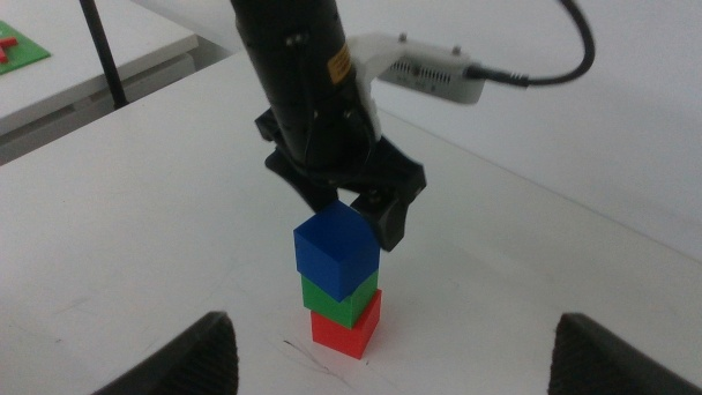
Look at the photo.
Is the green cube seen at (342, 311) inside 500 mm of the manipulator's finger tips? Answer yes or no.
yes
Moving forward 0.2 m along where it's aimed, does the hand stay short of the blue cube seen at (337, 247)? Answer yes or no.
yes
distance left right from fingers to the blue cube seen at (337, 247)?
0.029 m to the left
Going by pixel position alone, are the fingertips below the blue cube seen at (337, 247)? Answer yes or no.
yes
